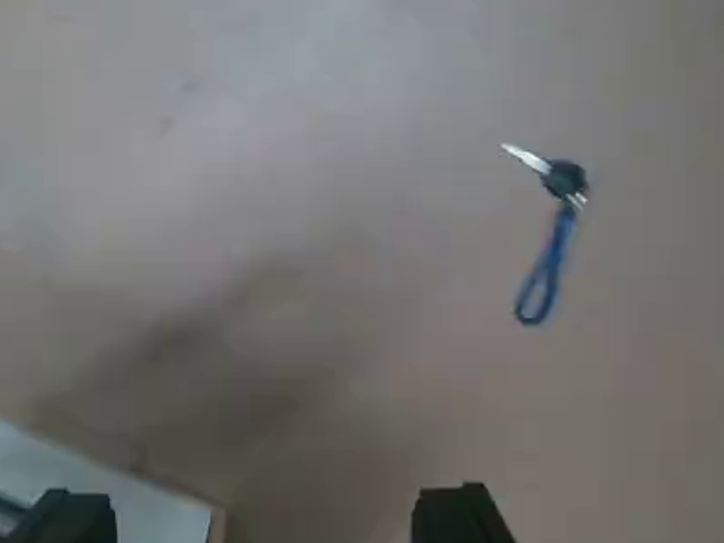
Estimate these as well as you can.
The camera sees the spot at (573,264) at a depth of 56.7 centimetres.
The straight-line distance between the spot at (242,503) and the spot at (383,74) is 36.0 centimetres.
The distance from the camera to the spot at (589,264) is 56.8 centimetres.
